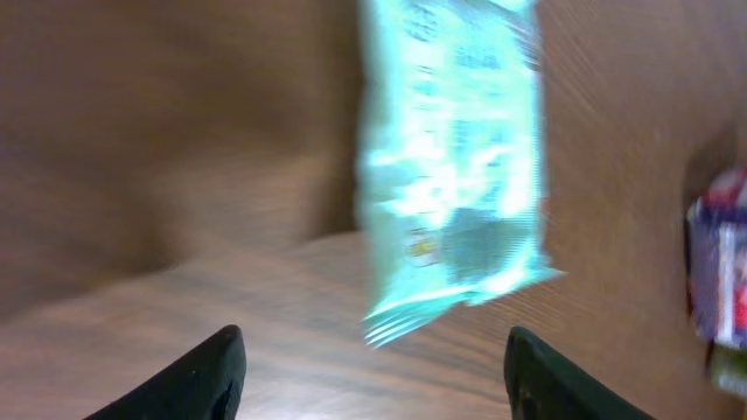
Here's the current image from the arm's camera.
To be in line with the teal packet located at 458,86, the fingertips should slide 0.034 meters to the right.
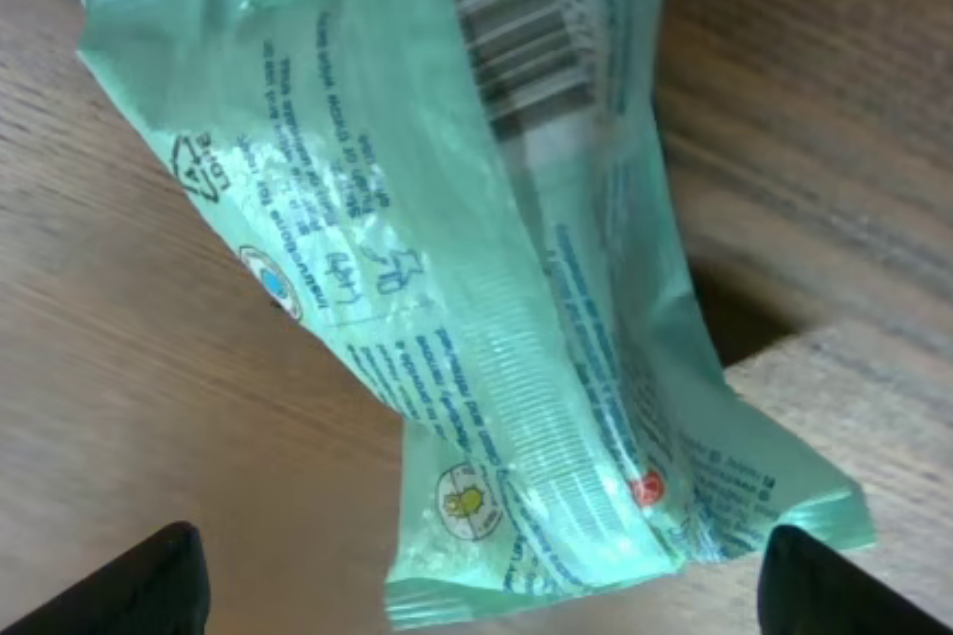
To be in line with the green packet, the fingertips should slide 0.011 meters to the left.
